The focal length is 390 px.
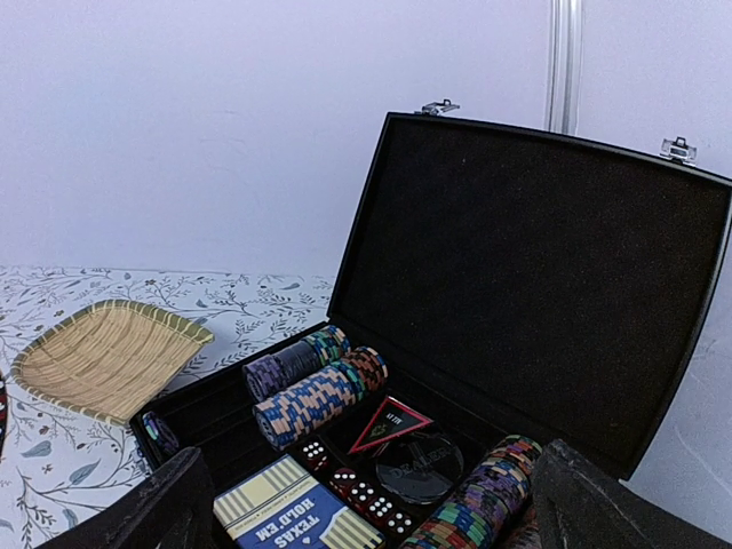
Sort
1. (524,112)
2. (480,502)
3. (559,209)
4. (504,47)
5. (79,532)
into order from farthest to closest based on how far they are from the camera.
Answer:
(524,112)
(504,47)
(559,209)
(480,502)
(79,532)

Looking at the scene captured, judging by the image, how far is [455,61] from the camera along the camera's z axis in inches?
16.00

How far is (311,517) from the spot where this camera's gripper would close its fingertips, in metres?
0.135

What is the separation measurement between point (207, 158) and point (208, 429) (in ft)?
1.165

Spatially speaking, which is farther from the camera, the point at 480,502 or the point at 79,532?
the point at 480,502

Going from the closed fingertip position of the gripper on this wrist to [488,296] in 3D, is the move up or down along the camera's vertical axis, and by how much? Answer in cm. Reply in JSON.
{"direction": "up", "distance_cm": 3.5}

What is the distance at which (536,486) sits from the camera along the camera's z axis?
0.311ft

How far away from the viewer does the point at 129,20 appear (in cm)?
38.8

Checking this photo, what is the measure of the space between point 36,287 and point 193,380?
1.359 ft

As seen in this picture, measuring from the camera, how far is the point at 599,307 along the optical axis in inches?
8.74

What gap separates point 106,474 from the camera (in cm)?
22.2

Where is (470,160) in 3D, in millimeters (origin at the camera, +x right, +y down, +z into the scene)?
(80, -87, 287)

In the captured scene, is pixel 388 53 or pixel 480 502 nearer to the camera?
pixel 480 502

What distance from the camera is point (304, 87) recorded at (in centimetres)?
43.0

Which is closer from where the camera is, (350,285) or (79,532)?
(79,532)

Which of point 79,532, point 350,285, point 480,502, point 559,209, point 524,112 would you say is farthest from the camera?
point 524,112

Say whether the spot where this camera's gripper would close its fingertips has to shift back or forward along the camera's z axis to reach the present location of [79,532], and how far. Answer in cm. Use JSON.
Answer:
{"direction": "back", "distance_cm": 4.5}

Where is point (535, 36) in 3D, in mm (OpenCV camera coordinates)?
(203, -287, 383)

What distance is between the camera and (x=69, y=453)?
23.1 cm

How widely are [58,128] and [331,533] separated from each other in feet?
2.154

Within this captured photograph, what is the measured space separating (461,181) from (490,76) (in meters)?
0.215

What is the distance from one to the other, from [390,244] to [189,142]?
324mm

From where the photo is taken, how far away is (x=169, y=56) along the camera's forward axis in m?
0.413

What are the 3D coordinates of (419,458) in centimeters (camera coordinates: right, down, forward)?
(3.5, 12.6, 24.3)

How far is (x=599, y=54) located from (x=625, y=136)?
0.109 m

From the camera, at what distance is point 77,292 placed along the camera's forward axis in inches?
18.57

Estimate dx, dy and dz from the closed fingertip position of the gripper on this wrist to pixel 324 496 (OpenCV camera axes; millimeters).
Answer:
(-28, 81, 112)
